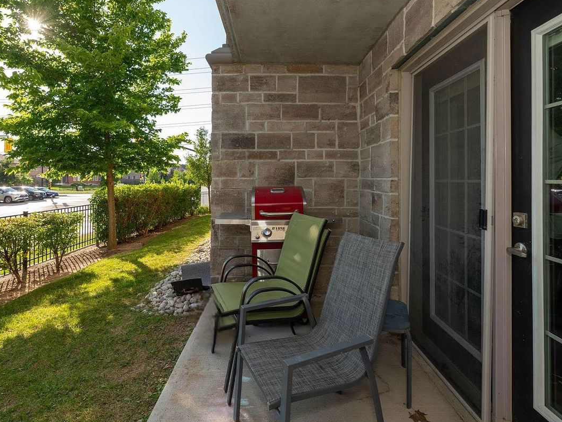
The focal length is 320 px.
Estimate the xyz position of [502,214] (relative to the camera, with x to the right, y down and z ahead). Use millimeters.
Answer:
(1073, 9, 1586)

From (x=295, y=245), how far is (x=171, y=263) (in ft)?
11.0

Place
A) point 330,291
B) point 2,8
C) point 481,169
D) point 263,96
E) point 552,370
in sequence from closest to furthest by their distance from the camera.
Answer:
point 552,370 → point 481,169 → point 330,291 → point 263,96 → point 2,8

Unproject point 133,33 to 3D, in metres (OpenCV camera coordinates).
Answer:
(-2.76, -3.32, 5.67)

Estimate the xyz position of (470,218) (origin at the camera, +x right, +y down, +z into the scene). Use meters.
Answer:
(1.07, 0.03, 1.85)

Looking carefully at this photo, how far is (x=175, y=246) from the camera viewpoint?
261 inches

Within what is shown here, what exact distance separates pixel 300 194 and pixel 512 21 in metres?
2.04

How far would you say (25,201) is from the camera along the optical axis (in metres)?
23.7

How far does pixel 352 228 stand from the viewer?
144 inches

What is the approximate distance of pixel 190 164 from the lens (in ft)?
38.8

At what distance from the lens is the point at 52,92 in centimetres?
523

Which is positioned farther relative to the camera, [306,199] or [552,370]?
[306,199]

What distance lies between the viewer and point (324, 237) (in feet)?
8.34

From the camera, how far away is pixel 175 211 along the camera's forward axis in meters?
9.93

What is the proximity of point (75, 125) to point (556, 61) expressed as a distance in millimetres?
6621

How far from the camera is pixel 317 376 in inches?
65.5

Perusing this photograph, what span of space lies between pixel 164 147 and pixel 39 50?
8.69 ft

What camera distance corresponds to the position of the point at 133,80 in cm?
589

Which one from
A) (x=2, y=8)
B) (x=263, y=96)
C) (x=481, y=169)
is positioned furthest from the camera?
(x=2, y=8)

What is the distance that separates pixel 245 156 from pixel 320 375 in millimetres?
2477

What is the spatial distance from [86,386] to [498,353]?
8.07 ft

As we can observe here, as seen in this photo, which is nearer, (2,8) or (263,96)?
(263,96)

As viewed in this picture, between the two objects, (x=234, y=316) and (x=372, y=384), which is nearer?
(x=372, y=384)
